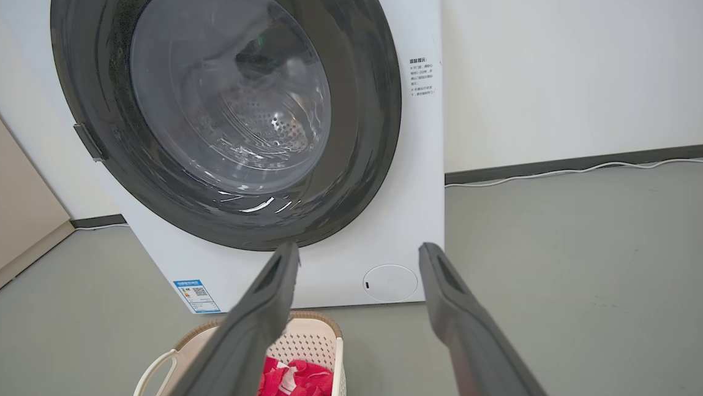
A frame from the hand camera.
What's the camera depth reading for the point at (410, 7) in mm? Format: JSON
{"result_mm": 403}
Answer this for the image: the point at (312, 165) closer to the camera than the point at (403, 58)? Format: JSON
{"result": false}
Estimate depth: the point at (673, 8). Measure in mm. Format: JSON
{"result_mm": 816}
what depth is the point at (532, 239) at
Measure in mm. Format: JSON
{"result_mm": 749}
